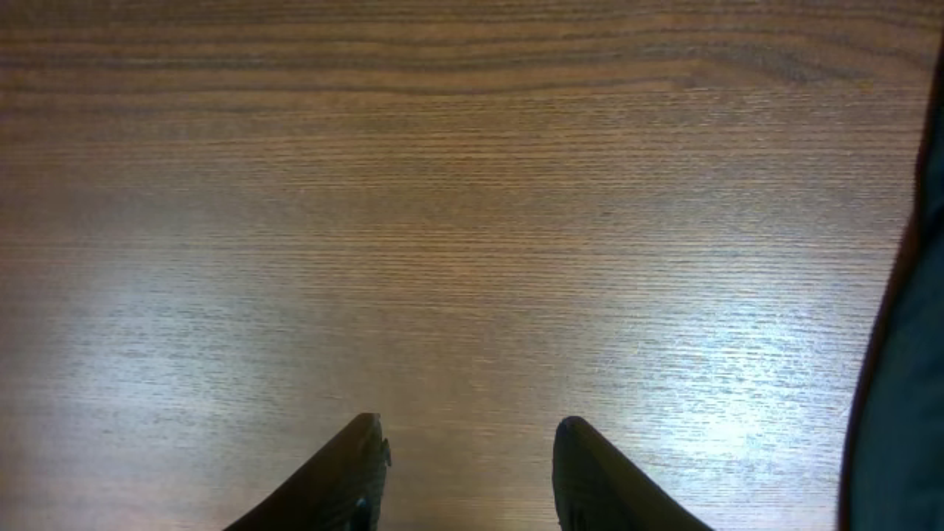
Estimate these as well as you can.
To center the grey garment at (896, 471) on the tool axis, the gripper moves 21.4 cm right and 12.2 cm down.
The approach-axis offset between the TCP and the grey garment at (896, 471) is 10.3 cm.
